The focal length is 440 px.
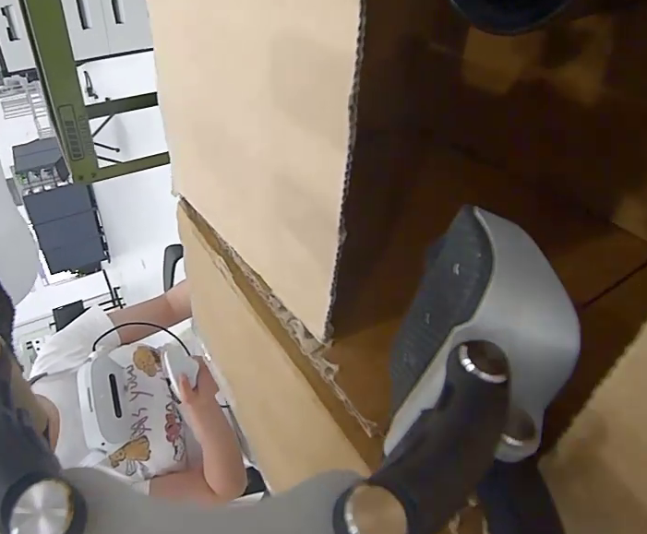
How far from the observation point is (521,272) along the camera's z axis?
3.60 inches

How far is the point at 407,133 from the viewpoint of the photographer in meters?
0.259

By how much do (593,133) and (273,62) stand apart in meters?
0.157

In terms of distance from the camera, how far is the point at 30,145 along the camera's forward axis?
4452 millimetres

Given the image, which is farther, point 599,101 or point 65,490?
point 599,101

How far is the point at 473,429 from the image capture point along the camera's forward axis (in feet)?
0.244

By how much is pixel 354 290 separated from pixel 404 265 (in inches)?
0.97

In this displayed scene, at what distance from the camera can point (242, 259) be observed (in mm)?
185

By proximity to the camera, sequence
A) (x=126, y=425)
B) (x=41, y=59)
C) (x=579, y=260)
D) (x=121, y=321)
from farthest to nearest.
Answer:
(x=121, y=321) > (x=126, y=425) > (x=41, y=59) > (x=579, y=260)

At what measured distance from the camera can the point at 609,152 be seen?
0.648 ft

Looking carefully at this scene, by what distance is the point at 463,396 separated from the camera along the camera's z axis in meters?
0.078

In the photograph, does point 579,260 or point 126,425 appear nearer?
point 579,260

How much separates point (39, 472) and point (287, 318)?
0.363 feet

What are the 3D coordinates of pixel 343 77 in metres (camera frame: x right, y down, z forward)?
(0.004, -0.038, 0.088)

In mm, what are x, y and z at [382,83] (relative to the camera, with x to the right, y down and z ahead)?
(34, -107, 257)

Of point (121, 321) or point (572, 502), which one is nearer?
point (572, 502)

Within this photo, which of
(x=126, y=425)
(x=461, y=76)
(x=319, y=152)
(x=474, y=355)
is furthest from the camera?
(x=126, y=425)

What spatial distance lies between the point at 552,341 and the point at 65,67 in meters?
0.756

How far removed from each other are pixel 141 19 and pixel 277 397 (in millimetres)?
1687

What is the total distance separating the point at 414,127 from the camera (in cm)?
26.4

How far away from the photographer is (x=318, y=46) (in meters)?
0.089

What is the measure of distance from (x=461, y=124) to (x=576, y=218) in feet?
0.250

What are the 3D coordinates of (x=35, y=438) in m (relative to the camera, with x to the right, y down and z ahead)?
(-0.047, 0.029, 0.066)
